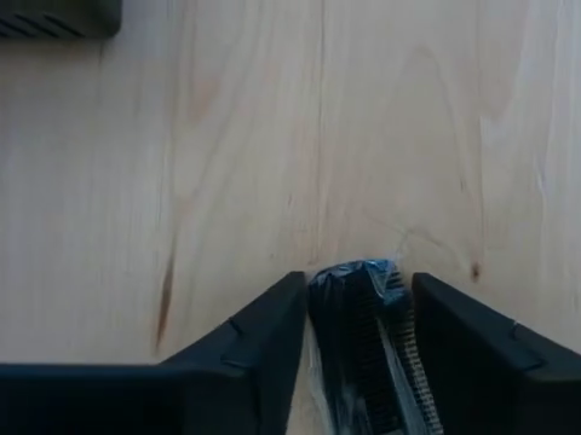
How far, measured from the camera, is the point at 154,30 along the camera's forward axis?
0.349 feet

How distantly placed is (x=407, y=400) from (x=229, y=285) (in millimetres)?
52

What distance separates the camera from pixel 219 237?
101 mm

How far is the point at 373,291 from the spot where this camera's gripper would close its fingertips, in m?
0.015

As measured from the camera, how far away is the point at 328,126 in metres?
0.101

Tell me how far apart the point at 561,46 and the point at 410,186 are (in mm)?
55

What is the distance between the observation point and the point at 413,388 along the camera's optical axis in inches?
3.60

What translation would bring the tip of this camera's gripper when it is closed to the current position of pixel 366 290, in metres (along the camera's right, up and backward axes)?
(0.000, 0.002, 0.014)

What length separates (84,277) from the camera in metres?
0.103

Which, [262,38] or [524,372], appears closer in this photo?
[524,372]

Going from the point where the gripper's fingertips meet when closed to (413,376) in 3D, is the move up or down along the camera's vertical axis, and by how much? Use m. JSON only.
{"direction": "down", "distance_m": 0.018}

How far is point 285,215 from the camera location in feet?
0.330

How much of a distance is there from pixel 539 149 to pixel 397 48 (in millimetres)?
45

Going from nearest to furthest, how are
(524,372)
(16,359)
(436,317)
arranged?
(524,372), (436,317), (16,359)

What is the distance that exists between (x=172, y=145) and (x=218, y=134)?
0.040ft

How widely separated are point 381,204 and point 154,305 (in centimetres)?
6.3

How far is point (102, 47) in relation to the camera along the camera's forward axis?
0.107 m

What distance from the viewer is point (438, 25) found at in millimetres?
101

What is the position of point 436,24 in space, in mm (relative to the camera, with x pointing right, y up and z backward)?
(39, 51, -101)

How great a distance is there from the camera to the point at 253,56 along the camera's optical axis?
10.4 cm

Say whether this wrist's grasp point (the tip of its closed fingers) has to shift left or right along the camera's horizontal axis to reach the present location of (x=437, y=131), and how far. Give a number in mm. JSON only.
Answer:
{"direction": "right", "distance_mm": 19}

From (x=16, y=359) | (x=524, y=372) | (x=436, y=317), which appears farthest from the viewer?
(x=16, y=359)

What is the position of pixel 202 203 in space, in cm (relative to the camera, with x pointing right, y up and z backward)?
(-2.2, 0.4, -10.2)

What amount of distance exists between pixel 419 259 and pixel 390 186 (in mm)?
20

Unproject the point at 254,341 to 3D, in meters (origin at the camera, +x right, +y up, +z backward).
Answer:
(-0.006, -0.021, -0.066)

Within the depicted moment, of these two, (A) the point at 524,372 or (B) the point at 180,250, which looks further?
(B) the point at 180,250
